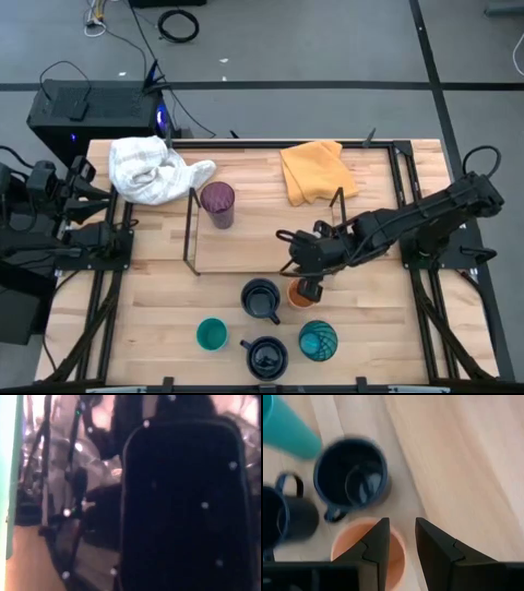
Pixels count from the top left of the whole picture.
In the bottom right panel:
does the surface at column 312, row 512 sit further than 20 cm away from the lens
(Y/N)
Y
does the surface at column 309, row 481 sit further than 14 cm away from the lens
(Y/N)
Y
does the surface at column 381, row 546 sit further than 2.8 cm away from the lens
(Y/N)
Y
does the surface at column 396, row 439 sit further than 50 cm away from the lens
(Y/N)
N
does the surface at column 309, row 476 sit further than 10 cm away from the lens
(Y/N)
Y
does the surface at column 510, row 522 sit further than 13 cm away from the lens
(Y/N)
Y
